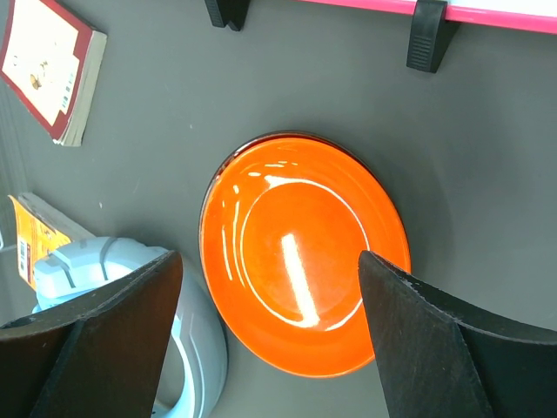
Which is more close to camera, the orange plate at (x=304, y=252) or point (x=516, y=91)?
Point (x=516, y=91).

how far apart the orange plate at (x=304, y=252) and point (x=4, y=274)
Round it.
23 inches.

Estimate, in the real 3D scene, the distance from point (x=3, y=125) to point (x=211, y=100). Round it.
17 inches.

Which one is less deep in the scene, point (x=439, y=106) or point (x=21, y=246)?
Point (x=439, y=106).

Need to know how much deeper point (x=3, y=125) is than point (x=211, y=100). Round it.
9 inches.

